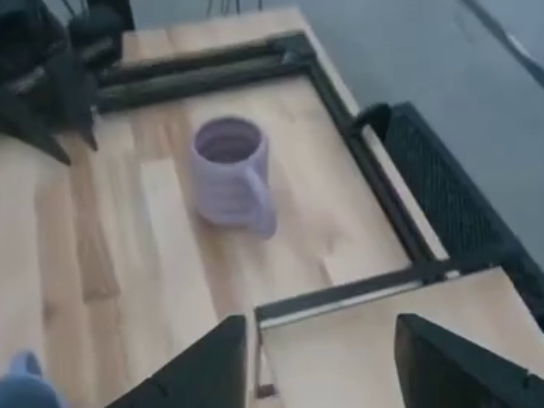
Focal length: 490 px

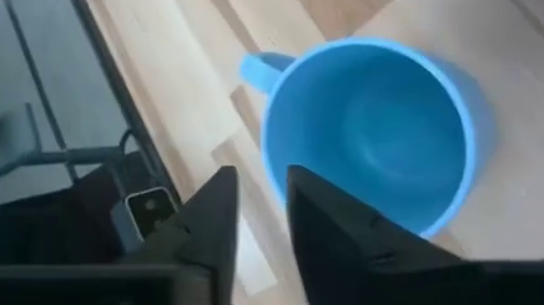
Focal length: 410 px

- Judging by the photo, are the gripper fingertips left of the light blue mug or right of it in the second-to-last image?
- right
